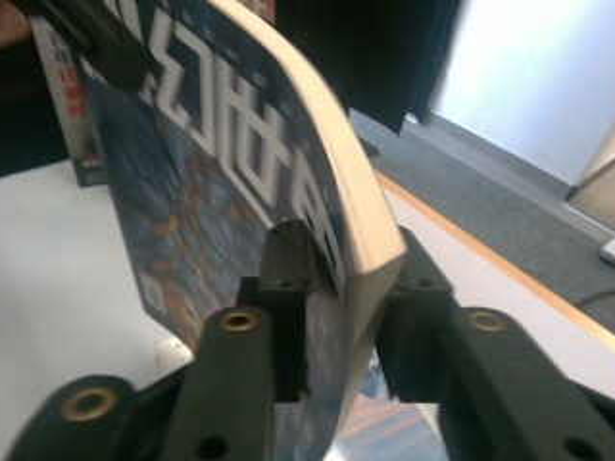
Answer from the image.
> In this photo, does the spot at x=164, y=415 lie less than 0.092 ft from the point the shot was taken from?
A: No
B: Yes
A
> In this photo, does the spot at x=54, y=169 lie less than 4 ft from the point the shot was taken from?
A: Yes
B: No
A
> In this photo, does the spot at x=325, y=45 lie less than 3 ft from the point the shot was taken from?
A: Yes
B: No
B
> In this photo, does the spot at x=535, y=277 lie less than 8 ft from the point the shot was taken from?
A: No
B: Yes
B
